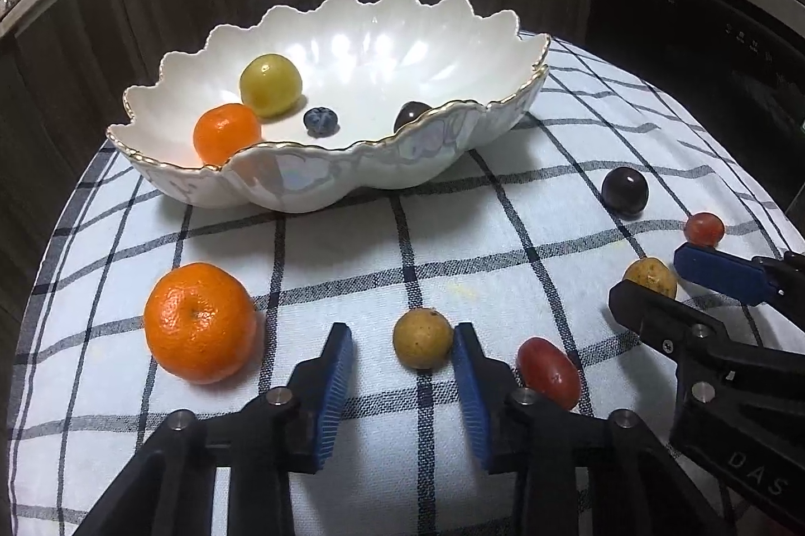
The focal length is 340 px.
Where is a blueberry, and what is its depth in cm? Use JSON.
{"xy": [320, 121], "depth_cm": 20.0}
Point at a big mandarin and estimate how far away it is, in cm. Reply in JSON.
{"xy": [202, 319], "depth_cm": 10.3}
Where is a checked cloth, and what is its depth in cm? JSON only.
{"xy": [509, 241], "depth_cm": 15.7}
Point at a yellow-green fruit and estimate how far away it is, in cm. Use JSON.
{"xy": [270, 83], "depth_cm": 20.5}
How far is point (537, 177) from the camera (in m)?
0.185
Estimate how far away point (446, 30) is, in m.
0.251
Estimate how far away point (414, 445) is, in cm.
10.3
